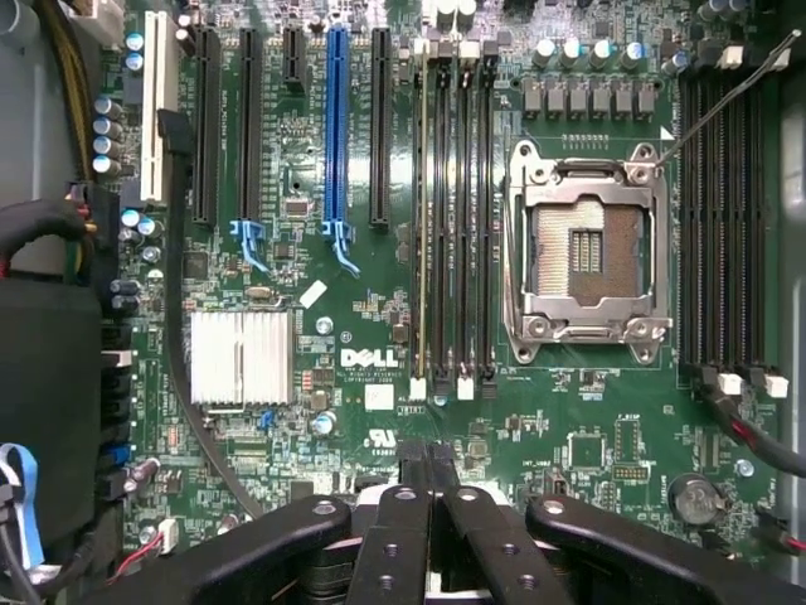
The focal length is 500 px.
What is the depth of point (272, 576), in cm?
8.9
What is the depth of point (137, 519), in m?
0.231
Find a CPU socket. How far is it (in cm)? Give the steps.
Location: (586, 221)
Edge pixels: (586, 342), (588, 158)
Size in the image = √((588 − 586)² + (342 − 158)²) = 184 px
Real size ≈ 8.4 cm
Distance from the camera = focal length × real size ÷ size in the image = 500 × 8.4 ÷ 184 = 22.8 cm
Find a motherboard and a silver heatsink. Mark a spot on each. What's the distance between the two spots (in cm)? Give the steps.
Motherboard: pixel (448, 242), depth ≈ 22.9 cm
Silver heatsink: pixel (242, 352), depth ≈ 22.6 cm
Gap across the image ≈ 10.7 cm
Depth gap = 22.9 − 22.6 = 0.3 cm
Distance = √(gap across the image² + depth gap²) = √(10.7² + 0.3²) = 10.7 cm
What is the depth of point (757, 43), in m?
0.231
